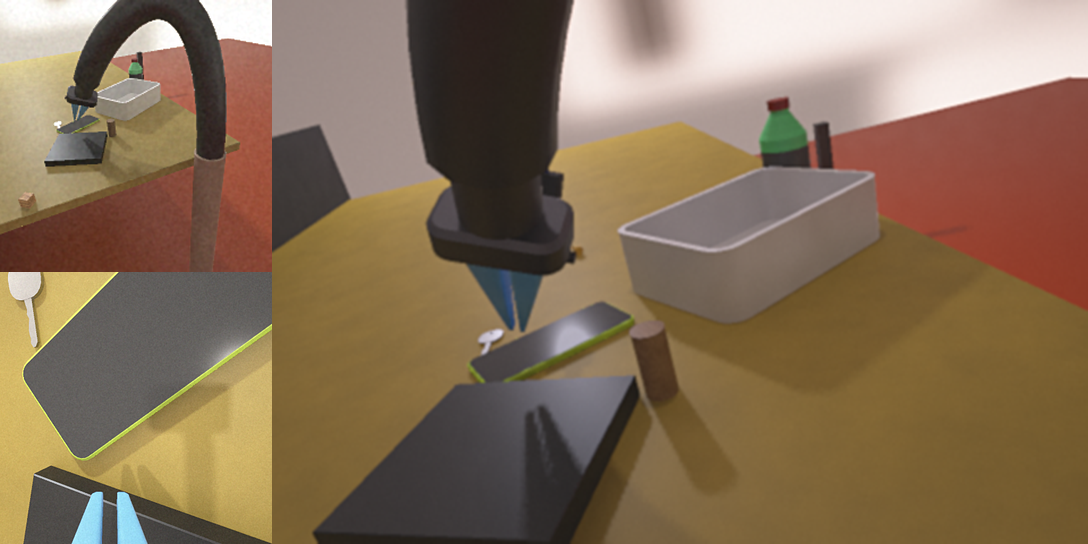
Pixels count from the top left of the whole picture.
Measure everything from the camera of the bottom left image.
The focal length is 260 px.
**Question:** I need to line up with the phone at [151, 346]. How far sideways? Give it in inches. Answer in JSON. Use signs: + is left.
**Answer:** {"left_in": -0.9}

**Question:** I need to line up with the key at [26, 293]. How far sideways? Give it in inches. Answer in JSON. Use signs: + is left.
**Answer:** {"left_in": 2.2}

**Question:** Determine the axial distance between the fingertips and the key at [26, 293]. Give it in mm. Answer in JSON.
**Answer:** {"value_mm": 121}

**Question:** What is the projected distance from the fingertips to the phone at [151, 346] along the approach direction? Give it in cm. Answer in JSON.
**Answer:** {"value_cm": 7.2}

